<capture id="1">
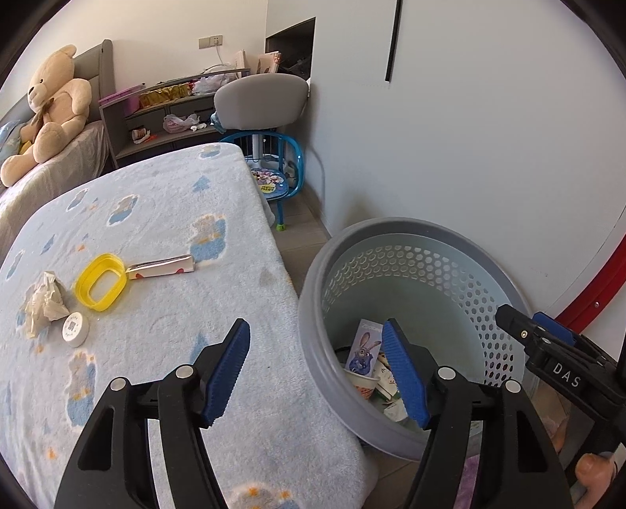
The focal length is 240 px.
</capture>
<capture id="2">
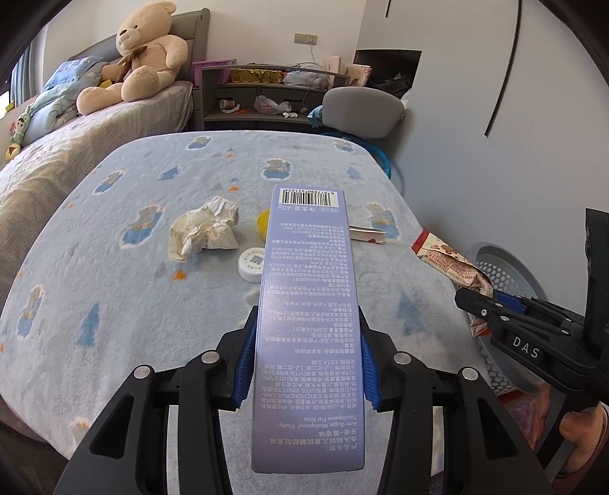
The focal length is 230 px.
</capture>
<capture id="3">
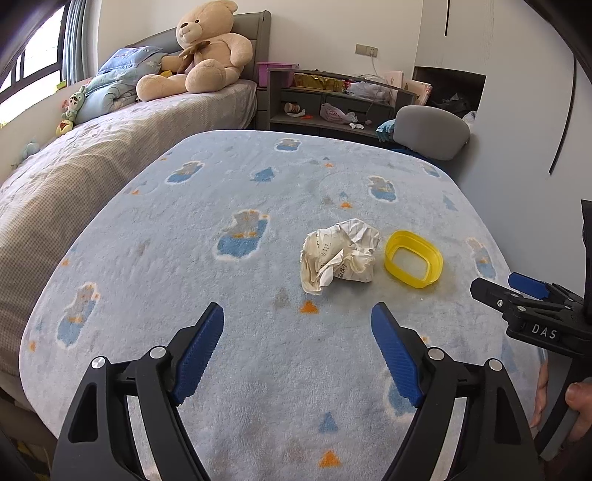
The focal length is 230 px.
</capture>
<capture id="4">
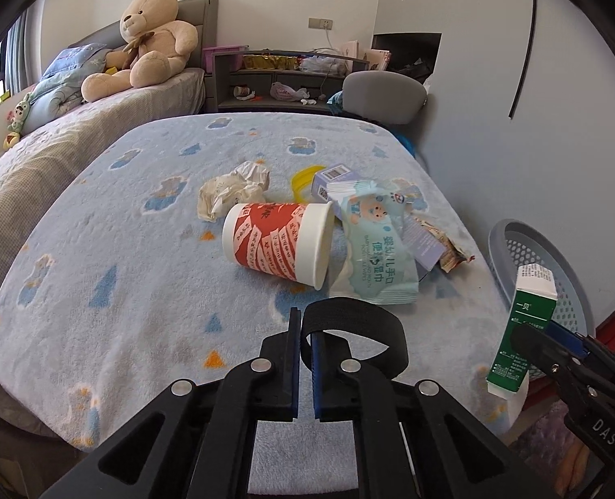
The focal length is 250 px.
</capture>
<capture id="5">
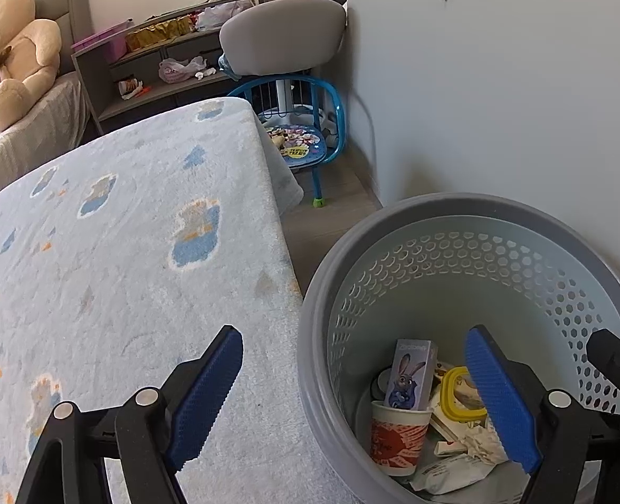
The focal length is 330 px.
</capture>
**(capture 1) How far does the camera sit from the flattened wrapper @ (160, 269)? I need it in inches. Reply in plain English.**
The distance between the camera and the flattened wrapper @ (160, 269) comes out to 8.7 inches.

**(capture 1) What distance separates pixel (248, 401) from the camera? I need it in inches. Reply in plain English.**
Pixel (248, 401) has a depth from the camera of 5.9 inches.

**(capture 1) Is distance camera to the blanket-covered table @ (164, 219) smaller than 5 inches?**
No.

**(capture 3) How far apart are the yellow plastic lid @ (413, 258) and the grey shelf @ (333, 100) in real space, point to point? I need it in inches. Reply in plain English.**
Measured in 3D, the distance from the yellow plastic lid @ (413, 258) to the grey shelf @ (333, 100) is 55.8 inches.

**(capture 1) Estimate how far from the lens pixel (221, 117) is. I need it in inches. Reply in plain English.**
In camera coordinates, pixel (221, 117) has a depth of 30.6 inches.

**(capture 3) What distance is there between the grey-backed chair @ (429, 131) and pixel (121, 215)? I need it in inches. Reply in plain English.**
Measured in 3D, the distance from the grey-backed chair @ (429, 131) to pixel (121, 215) is 39.5 inches.

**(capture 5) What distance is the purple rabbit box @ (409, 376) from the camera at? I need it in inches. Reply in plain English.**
The estimated depth of the purple rabbit box @ (409, 376) from the camera is 13.1 inches.

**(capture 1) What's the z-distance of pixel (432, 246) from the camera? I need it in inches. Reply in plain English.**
Pixel (432, 246) is at a depth of 11.5 inches.

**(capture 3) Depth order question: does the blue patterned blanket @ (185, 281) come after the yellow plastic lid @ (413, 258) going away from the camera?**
No.

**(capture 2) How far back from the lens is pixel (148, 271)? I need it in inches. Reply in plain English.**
Relative to the camera, pixel (148, 271) sits at a depth of 8.5 inches.

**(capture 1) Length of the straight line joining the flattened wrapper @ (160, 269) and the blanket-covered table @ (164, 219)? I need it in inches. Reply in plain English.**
The distance of the flattened wrapper @ (160, 269) from the blanket-covered table @ (164, 219) is about 4.2 inches.

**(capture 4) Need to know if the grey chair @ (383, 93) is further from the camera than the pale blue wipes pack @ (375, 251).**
Yes.

